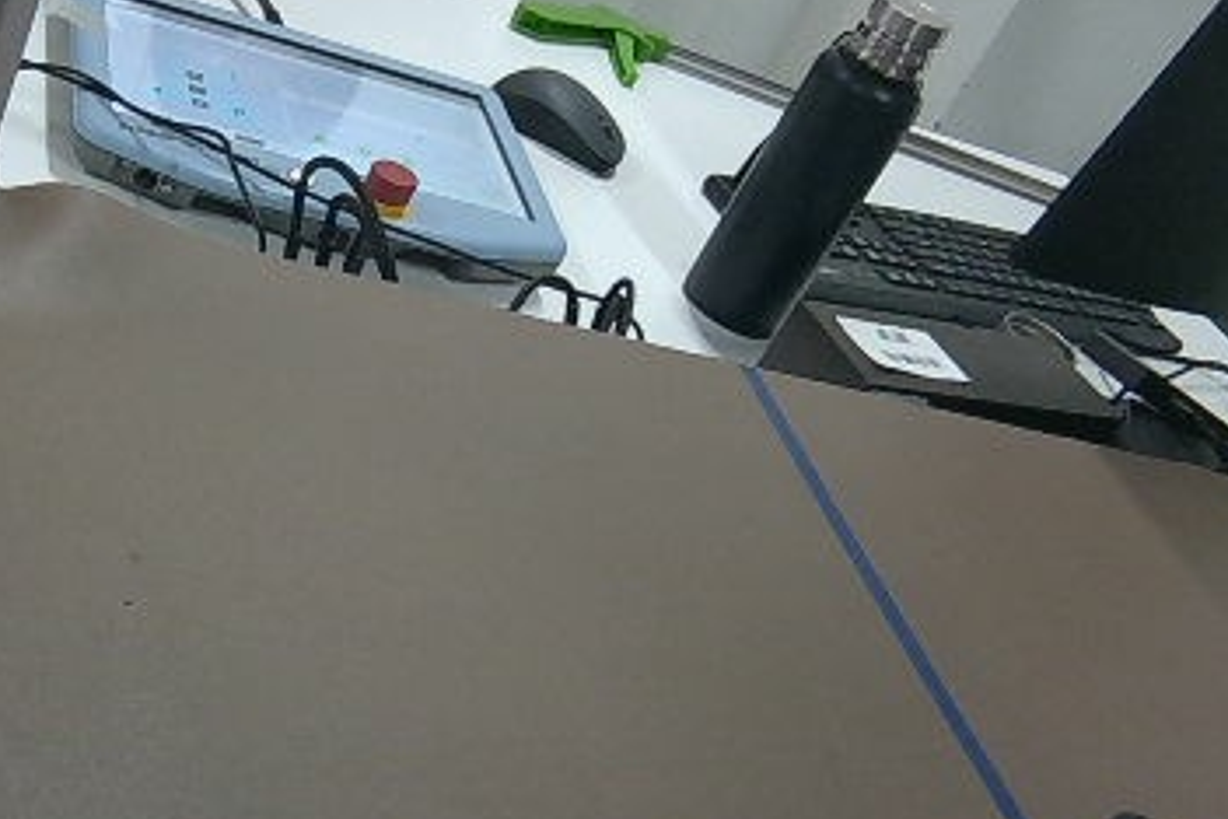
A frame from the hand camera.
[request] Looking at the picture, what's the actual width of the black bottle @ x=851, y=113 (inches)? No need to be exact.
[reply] Close to 3 in.
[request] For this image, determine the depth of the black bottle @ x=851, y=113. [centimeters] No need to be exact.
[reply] It's about 98 cm away.
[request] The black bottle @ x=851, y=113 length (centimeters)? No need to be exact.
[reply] It's about 23 cm long.
